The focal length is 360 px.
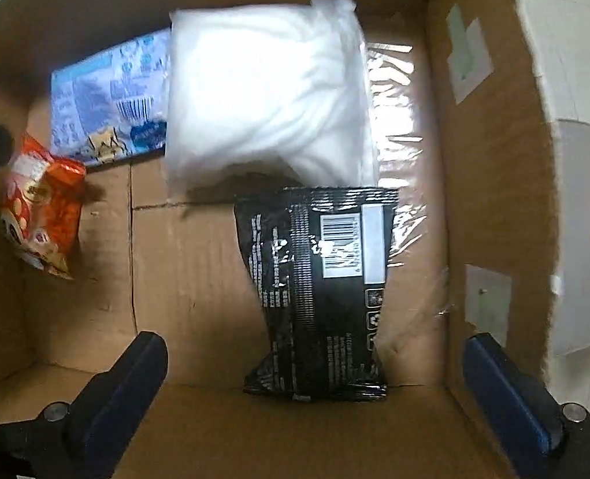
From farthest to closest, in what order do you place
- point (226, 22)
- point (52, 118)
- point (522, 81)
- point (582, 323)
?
point (582, 323) → point (52, 118) → point (226, 22) → point (522, 81)

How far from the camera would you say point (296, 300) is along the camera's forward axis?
178 mm

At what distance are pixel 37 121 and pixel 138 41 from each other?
13.6cm

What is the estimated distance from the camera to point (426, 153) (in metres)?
0.198

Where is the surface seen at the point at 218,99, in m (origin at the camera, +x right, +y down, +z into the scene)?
(-0.036, -0.063, 0.151)

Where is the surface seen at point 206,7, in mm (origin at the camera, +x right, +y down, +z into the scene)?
(-56, -141, 180)

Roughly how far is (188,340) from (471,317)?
171 millimetres

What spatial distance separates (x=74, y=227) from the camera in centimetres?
22.0

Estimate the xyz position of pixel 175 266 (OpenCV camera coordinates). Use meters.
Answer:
(-0.077, 0.018, 0.221)

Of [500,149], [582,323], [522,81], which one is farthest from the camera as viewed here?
[582,323]

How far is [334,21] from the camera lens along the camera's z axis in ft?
0.501

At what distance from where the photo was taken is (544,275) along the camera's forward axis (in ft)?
0.328

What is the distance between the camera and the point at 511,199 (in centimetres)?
12.2

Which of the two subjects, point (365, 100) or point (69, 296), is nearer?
point (365, 100)

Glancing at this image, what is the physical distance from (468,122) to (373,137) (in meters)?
0.050

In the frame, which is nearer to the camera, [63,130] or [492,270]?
[492,270]

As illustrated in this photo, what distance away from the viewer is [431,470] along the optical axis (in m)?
0.120

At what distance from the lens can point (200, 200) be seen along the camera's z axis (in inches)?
8.65

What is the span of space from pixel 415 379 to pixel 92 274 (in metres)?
0.230

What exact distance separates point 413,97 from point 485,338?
0.514 ft

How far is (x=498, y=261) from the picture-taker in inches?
5.31

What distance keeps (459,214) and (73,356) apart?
28.9cm

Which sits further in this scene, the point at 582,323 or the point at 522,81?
the point at 582,323
